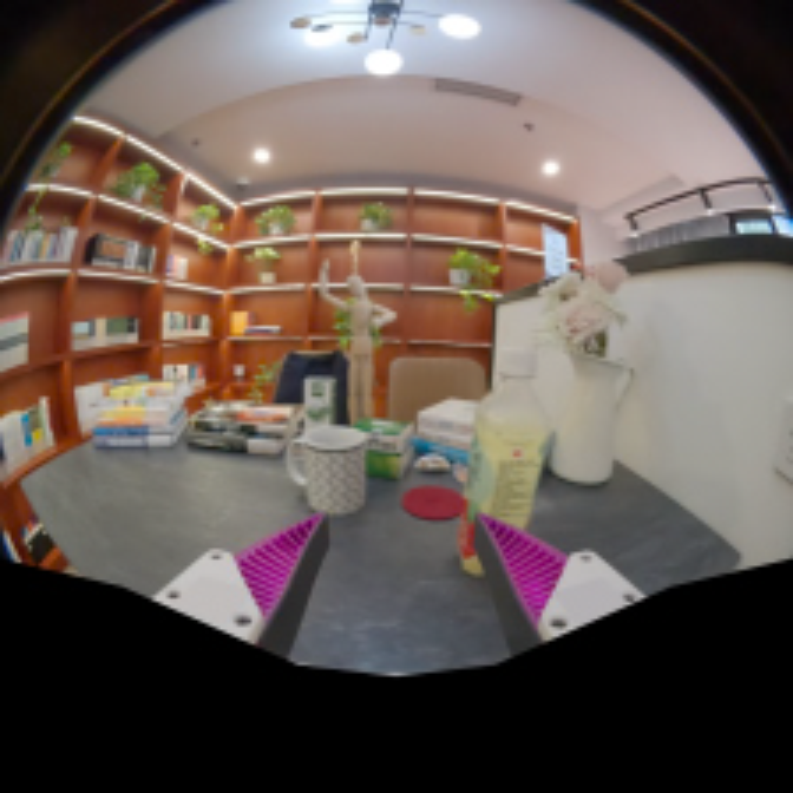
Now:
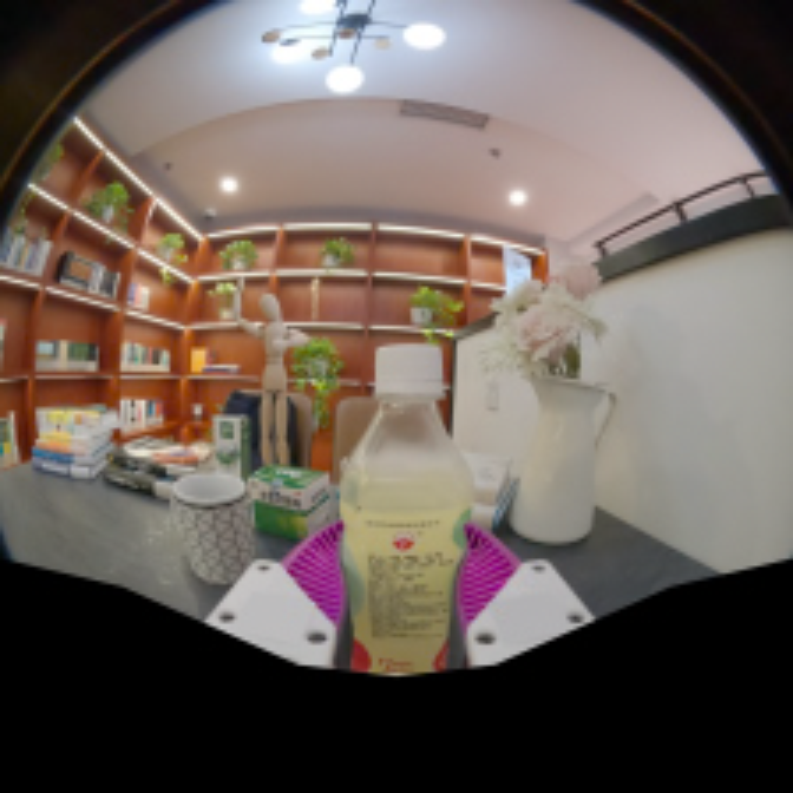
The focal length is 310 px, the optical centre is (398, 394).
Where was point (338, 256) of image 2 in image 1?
[376, 220]
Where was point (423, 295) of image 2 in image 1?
[461, 258]
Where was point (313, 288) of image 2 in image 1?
[352, 250]
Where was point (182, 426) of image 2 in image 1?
[224, 387]
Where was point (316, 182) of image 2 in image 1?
[352, 150]
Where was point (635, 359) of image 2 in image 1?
[651, 343]
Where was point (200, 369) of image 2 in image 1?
[241, 331]
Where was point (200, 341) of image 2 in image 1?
[239, 305]
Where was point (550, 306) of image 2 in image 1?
[586, 301]
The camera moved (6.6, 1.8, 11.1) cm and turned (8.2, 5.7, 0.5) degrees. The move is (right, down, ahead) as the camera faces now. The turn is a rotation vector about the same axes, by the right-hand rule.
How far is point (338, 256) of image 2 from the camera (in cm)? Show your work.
Same point in image 1: (376, 220)
Lens distortion: too large to triangulate
Depth ≈ 225.7 cm
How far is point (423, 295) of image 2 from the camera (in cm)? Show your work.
Same point in image 1: (461, 258)
Lens distortion: too large to triangulate
Depth ≈ 228.1 cm
